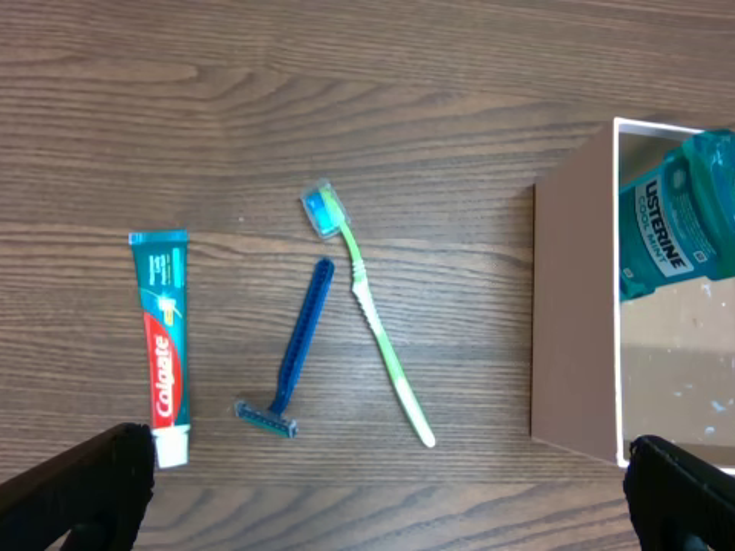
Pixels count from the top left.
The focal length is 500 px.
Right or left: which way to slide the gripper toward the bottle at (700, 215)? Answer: right
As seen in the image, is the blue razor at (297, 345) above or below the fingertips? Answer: above
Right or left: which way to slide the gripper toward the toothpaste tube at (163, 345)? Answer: left
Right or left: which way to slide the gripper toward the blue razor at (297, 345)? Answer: left
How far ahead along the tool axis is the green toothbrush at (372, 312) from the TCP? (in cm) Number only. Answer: 21.6
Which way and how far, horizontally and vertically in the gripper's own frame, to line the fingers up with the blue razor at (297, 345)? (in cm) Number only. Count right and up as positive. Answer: [-5.7, -10.8]
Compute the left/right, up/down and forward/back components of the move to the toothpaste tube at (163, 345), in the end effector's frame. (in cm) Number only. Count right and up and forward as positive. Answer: [-13.3, -9.4, 17.7]
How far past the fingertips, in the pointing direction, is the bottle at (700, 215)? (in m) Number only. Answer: 0.167
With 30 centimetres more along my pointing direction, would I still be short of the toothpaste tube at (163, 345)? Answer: nope
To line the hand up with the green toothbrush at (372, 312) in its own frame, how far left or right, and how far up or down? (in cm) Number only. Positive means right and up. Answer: [-1.0, -9.5]
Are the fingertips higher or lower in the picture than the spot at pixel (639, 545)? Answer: higher
